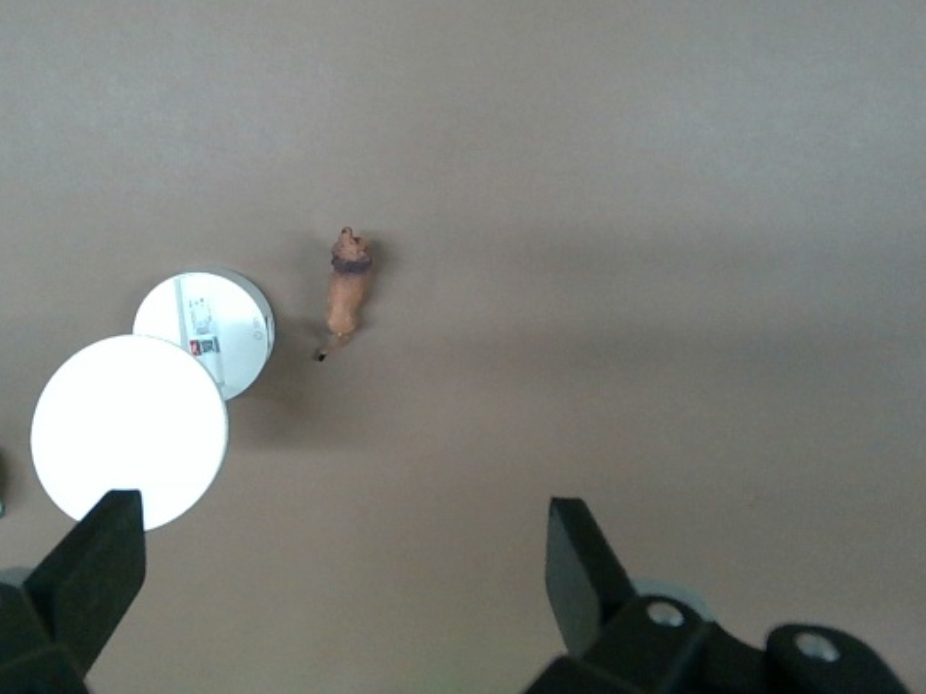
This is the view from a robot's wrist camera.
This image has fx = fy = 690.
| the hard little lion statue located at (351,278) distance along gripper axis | 39.7cm |
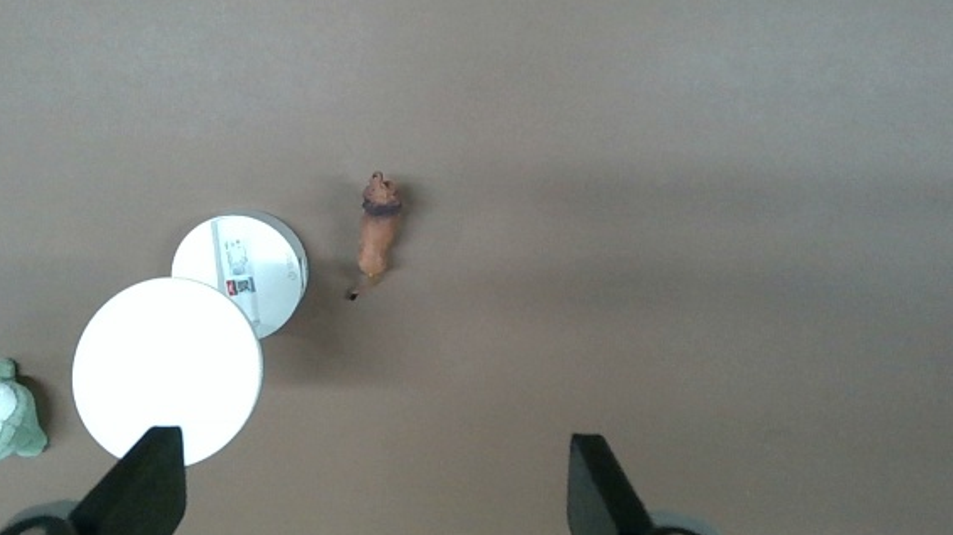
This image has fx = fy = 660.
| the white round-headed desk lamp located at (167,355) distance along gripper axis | 24.1cm |
